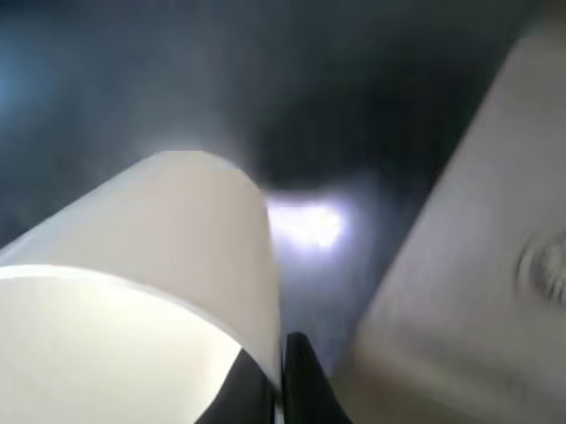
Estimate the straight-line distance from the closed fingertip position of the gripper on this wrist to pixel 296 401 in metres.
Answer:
0.031

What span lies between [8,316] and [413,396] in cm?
22.0

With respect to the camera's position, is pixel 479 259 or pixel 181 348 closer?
pixel 181 348

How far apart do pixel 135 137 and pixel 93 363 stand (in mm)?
141

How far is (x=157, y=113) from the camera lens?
0.204m

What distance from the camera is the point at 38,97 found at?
214mm

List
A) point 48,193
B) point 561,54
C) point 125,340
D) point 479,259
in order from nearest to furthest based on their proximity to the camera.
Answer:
point 125,340 < point 561,54 < point 479,259 < point 48,193

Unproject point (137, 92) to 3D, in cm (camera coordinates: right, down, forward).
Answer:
(-7.7, -6.3, 20.3)

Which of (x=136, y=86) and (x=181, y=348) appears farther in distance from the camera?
(x=136, y=86)

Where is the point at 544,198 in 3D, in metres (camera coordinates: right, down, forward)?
(0.125, -0.007, 0.186)

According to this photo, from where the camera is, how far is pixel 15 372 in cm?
8.5

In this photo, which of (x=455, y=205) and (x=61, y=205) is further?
(x=61, y=205)

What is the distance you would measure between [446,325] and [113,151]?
0.209 meters

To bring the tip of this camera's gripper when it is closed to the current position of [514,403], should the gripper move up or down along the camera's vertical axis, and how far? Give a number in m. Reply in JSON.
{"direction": "down", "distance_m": 0.075}

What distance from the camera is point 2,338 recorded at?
85 millimetres

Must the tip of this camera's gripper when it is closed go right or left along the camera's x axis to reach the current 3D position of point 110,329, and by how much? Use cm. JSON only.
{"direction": "left", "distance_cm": 4.7}

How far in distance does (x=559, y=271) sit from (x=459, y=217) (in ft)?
0.191

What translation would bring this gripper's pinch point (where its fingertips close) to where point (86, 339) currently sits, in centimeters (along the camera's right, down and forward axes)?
(-5.1, -0.2, 0.4)

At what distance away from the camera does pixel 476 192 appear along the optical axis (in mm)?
190

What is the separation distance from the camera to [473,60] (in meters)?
0.172

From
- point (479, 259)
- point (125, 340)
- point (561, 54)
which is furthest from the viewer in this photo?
point (479, 259)

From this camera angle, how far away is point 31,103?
0.215 metres

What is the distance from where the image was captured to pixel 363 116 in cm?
18.8

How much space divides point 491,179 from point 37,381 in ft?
0.637

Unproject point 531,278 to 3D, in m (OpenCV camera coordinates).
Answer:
(0.127, 0.034, 0.199)

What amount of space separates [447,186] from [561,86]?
0.063m

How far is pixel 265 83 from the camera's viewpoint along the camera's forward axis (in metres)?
0.190
